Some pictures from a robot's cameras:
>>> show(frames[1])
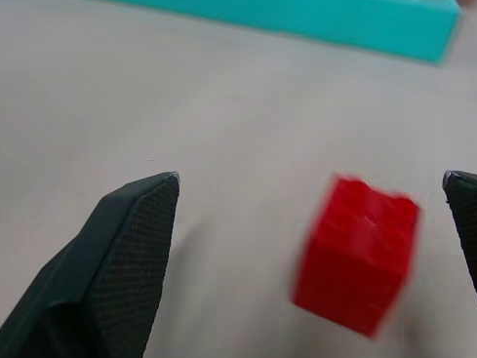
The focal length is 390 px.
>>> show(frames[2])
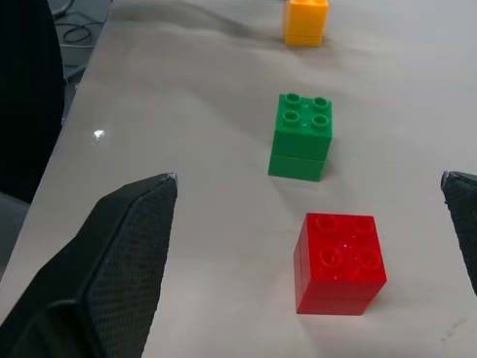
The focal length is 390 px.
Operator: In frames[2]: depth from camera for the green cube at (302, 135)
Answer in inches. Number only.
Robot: 8.1
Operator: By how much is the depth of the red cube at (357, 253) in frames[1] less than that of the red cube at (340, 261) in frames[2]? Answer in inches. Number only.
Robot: 2.0
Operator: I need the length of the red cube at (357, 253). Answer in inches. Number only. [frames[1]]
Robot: 1.7
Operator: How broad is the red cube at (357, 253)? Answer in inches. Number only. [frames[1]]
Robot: 1.1
